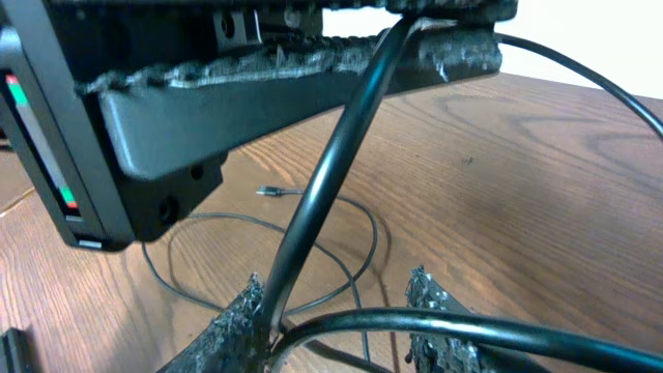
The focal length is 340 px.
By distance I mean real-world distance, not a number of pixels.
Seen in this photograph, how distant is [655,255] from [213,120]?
1.343 feet

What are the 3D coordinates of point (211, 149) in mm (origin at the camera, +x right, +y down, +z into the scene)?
(-22, -7, 64)

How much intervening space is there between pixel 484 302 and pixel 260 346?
0.294 m

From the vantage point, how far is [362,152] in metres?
0.499

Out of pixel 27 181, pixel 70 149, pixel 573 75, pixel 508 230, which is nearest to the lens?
pixel 70 149

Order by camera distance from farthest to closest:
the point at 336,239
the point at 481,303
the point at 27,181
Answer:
the point at 27,181 > the point at 336,239 > the point at 481,303

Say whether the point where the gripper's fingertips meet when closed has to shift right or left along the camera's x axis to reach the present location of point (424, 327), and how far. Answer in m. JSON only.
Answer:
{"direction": "right", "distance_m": 0.020}

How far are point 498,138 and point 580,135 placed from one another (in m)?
0.092

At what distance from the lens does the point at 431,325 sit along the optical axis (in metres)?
0.067

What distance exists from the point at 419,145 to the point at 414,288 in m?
0.413

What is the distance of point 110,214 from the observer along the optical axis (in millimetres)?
68

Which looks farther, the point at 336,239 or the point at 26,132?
the point at 336,239

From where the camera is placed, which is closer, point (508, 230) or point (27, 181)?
point (508, 230)

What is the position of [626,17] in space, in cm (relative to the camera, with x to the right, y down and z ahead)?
(34.4, -19.4, 38.5)

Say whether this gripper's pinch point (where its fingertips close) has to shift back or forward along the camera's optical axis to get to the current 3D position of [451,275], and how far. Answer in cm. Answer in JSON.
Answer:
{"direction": "forward", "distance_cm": 25.1}

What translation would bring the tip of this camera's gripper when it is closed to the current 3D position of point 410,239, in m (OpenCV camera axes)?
(0.095, 0.028, 0.291)

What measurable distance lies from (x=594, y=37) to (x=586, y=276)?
12.02 inches

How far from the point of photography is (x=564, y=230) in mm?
343

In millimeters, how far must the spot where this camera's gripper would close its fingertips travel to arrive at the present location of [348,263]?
299

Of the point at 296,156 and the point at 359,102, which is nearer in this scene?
the point at 359,102

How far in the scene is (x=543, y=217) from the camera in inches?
14.11

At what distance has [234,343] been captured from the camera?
0.234 feet

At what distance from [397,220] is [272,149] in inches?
10.12

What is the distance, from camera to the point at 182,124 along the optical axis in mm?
61

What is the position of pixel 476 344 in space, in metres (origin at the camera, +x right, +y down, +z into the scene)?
(0.029, 0.031, 0.065)

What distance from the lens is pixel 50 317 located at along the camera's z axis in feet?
1.511

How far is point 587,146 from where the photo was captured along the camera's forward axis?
399 millimetres
